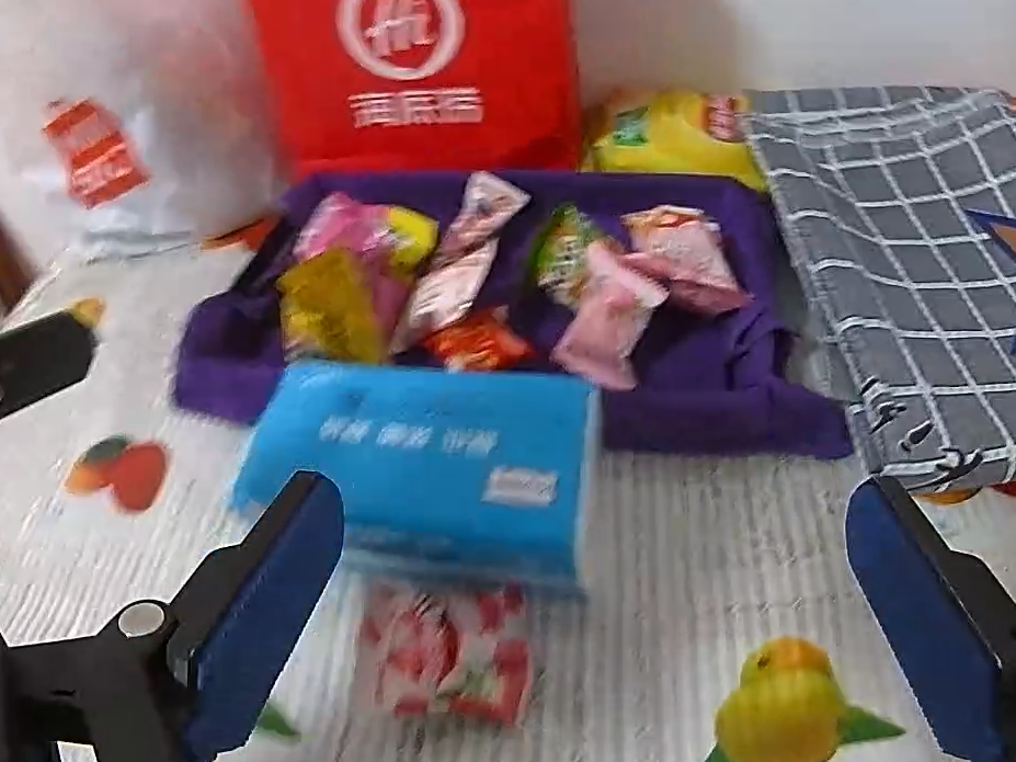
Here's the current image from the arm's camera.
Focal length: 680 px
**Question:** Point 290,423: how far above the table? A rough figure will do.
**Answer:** It's 6 centimetres up.

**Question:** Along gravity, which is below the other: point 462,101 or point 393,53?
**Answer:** Point 462,101 is lower.

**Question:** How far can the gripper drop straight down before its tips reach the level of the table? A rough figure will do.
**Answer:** I'd estimate 16 centimetres.

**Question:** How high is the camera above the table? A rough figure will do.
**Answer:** The camera is at 27 centimetres.

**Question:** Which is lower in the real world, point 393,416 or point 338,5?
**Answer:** Point 393,416 is lower.

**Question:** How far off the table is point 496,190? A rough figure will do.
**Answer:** Its height is 4 centimetres.

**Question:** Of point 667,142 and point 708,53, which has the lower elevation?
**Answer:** Point 667,142 is lower.

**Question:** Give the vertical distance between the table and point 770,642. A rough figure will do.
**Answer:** It's 0 centimetres up.

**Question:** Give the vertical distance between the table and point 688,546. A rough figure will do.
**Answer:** It's 0 centimetres up.

